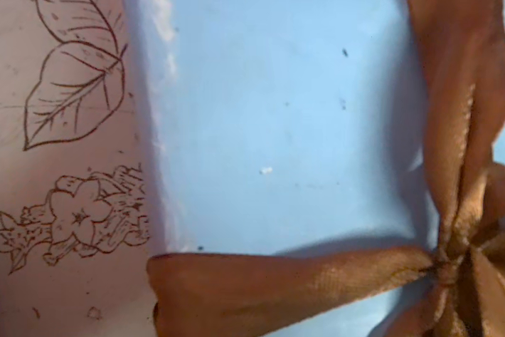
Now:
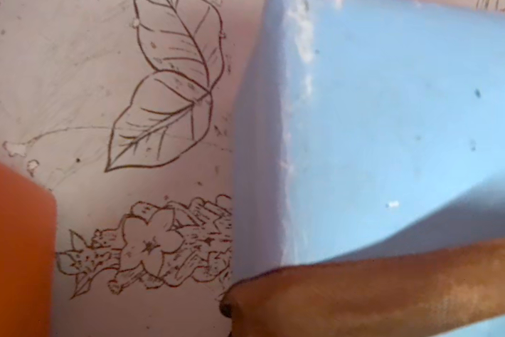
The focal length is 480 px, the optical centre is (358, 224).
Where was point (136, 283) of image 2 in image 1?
[70, 253]
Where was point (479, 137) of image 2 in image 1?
[349, 95]
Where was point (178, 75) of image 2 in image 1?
[85, 45]
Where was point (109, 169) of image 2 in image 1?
[28, 147]
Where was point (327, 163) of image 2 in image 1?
[197, 137]
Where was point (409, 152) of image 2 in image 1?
[278, 118]
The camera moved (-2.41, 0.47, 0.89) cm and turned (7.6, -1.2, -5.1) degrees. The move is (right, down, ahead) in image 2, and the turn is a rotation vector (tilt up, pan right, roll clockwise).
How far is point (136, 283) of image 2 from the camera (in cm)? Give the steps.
In image 1: (70, 253)
Lens distortion: small
With the camera's turn undone = (70, 253) rotated by (-7.6, 1.2, 5.1) degrees = (76, 291)
Shift in x = 76 - 136 = -60 px
Pixels from centre = 76 - 358 = -282 px
Depth = (focal length · move right - pixels from centre · move ahead) / shift = (480 · (-2.41) - (-282) · 0.89) / (-60) = (-1156.8 - (-250.98)) / (-60) = -905.82 / (-60) = 15.1 cm
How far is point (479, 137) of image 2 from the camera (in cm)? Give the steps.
In image 1: (349, 95)
Lens distortion: small, but non-square pixels can throw off triangulation
Depth by eye ≈ 10.3 cm
